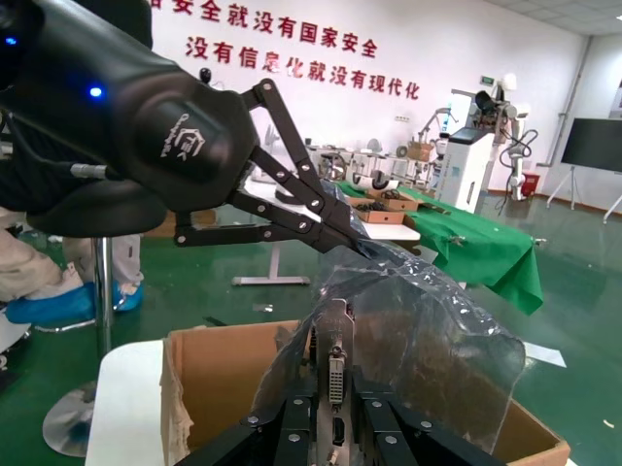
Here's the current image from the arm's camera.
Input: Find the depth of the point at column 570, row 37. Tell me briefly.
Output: Somewhere near 7.64 metres.
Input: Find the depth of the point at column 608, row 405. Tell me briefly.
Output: Somewhere near 1.82 metres.
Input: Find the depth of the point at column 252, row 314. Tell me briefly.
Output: Somewhere near 2.21 metres.
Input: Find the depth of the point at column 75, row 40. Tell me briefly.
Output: Somewhere near 0.19 metres.
